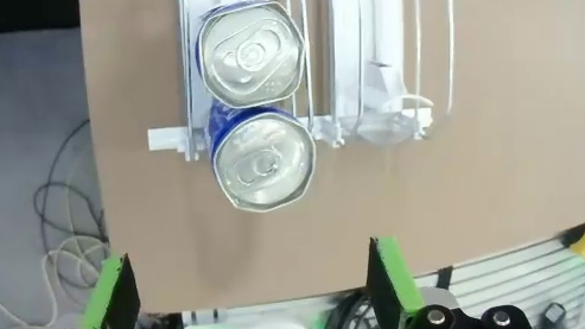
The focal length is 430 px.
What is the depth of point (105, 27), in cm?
31.4
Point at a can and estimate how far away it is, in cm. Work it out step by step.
Pixel: (249, 43)
Edge pixels: (197, 63), (303, 43)
Size in pixels = √((303 - 197)² + (63 - 43)²) = 108 px
Real size ≈ 5.1 cm
Distance from the camera = focal length · real size / size in pixels = 430 · 5.1 / 108 = 20.3 cm
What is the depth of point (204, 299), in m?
0.384
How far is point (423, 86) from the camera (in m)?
0.362
